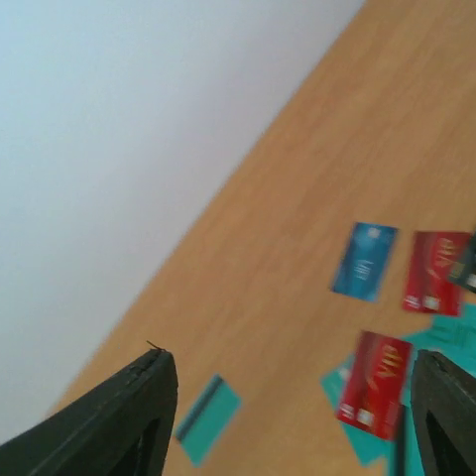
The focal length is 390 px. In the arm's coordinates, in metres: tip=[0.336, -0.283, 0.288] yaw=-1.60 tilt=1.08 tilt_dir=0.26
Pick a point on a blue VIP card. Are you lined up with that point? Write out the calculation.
Blue VIP card: pixel (364, 263)
Going straight down, the gripper lands at: (460, 443)
Error right in the picture ≈ -0.063 m
Error up in the picture ≈ 0.171 m
Picture right, in the arm's axes = (cos(yaw), sin(yaw)) = (cos(-1.60), sin(-1.60)) = (-0.029, -1.000)
Picture up, in the arm's axes = (-sin(yaw), cos(yaw)) = (1.000, -0.029)
Move = error right × picture right + error up × picture up = -0.063 × (-0.029, -1.000) + 0.171 × (1.000, -0.029) = (0.173, 0.058) m
Goal = tip + move = (0.336, -0.283) + (0.173, 0.058) = (0.509, -0.225) m
Distance to move = √(0.173² + 0.058²) = 0.182 m
Lined up (within 0.02 m)? 0.182 ≥ 0.02, so no
